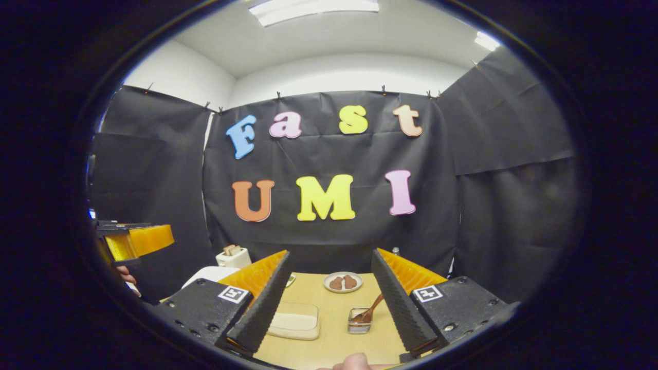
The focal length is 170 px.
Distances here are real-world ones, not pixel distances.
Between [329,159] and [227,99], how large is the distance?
1477 mm

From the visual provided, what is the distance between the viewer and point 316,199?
3.291 ft

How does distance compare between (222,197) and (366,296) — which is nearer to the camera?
(366,296)

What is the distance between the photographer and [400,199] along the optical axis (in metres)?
0.941

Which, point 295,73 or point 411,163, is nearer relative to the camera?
point 411,163

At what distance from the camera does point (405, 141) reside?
101.5cm

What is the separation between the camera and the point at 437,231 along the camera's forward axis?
0.875 metres

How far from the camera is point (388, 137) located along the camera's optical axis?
102.3cm

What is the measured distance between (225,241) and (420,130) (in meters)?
1.640

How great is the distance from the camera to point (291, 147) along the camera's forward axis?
1051mm

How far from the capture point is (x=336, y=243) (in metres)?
0.931

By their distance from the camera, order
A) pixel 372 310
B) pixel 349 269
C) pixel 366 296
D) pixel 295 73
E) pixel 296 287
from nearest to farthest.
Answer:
pixel 372 310 < pixel 366 296 < pixel 296 287 < pixel 349 269 < pixel 295 73

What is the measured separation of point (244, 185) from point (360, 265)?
36.64 inches

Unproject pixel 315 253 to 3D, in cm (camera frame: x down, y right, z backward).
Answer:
(45.0, -8.6, -92.7)

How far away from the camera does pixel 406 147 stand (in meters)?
1.008

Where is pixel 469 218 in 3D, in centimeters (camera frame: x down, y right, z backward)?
(21.7, 89.3, -75.3)

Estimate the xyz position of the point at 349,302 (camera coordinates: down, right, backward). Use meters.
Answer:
(0.552, 0.084, -0.532)

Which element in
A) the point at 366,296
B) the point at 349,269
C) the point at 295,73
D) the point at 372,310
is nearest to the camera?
the point at 372,310

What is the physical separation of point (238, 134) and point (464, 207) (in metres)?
1.640

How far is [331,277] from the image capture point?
0.759 m

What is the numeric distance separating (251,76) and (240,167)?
1.385 m

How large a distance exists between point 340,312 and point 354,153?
99.3 centimetres

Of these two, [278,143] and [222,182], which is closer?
[222,182]
